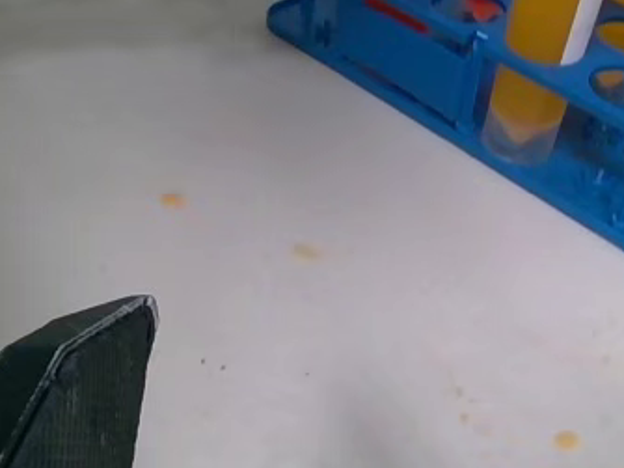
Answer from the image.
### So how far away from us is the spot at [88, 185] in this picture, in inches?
10.4

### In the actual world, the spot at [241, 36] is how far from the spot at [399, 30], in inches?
3.6

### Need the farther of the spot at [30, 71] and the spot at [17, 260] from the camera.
spot at [30, 71]

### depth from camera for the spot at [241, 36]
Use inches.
13.4

